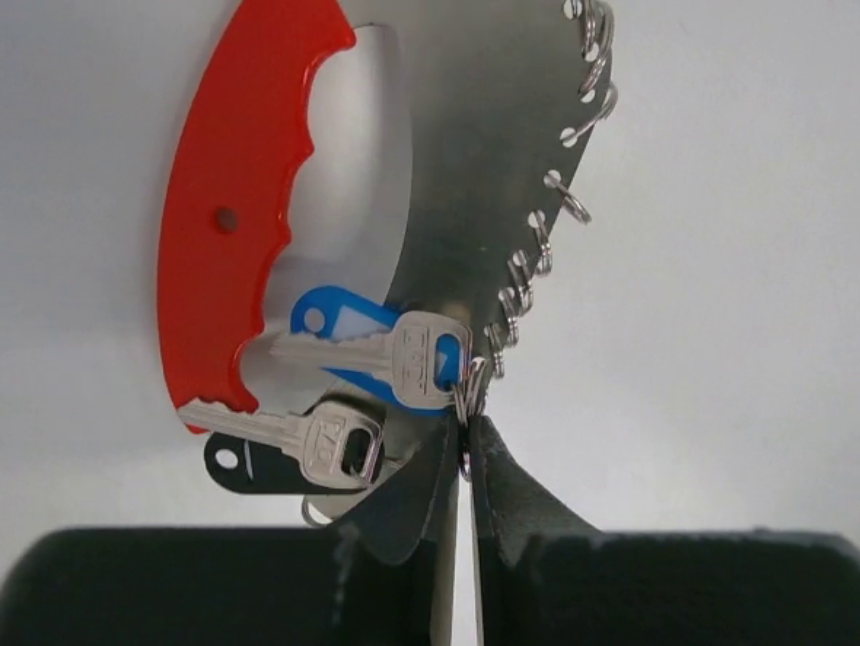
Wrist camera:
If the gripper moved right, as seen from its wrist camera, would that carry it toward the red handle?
No
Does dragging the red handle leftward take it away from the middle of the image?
Yes
